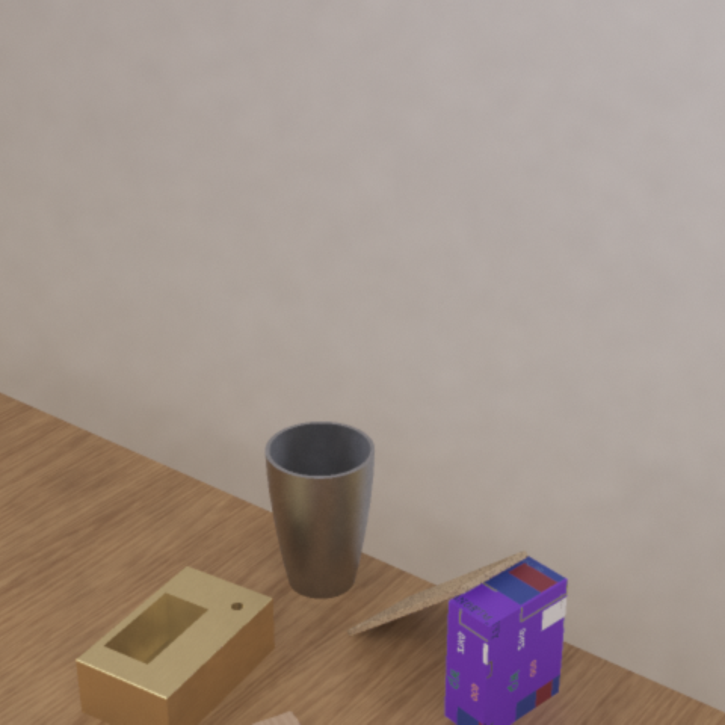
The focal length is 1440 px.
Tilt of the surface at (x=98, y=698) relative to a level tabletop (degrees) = 90
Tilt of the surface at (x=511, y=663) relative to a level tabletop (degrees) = 90
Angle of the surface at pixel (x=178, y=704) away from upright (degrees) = 0
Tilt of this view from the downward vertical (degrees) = 62
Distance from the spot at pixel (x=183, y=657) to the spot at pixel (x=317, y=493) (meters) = 0.138
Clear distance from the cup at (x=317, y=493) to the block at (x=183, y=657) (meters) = 0.049
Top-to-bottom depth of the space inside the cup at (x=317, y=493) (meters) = 0.101
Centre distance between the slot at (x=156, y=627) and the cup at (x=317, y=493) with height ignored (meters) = 0.145
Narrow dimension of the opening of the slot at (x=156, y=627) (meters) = 0.034
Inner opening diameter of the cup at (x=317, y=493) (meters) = 0.068
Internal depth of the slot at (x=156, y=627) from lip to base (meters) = 0.037
